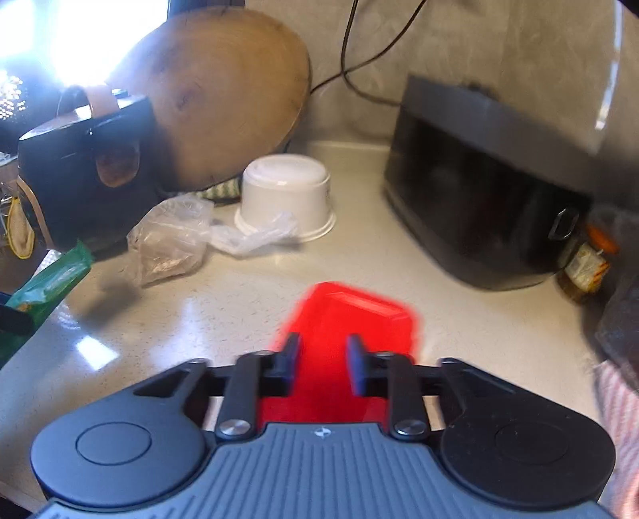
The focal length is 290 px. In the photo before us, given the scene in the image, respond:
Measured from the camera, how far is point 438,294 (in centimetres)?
33.1

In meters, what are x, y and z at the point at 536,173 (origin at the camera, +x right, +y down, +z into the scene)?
(0.213, -0.095, 0.232)

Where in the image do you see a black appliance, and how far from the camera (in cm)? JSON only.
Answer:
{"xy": [479, 187], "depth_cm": 28.5}

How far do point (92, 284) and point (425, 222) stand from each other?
0.43 metres

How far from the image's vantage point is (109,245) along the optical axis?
288 millimetres

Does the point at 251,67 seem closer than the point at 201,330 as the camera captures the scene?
No

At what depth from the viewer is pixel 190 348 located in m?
0.24

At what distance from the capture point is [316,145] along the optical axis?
0.55 meters

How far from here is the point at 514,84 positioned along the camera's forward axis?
0.46 m

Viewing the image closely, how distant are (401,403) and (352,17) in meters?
0.58

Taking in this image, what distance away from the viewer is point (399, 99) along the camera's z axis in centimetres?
51.8

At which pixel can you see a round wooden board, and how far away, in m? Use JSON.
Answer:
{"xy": [223, 92], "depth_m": 0.370}

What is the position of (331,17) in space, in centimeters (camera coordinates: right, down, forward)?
(1.5, -44.4, 38.9)

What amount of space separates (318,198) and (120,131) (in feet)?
0.82

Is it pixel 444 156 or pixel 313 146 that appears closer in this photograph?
pixel 444 156

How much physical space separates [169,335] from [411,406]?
24.8 cm

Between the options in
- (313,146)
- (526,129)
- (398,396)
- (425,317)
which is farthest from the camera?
(313,146)

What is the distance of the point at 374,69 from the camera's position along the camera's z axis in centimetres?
47.0

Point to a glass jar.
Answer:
(587,263)

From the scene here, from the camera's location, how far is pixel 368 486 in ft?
0.14

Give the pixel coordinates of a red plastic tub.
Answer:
(343, 331)
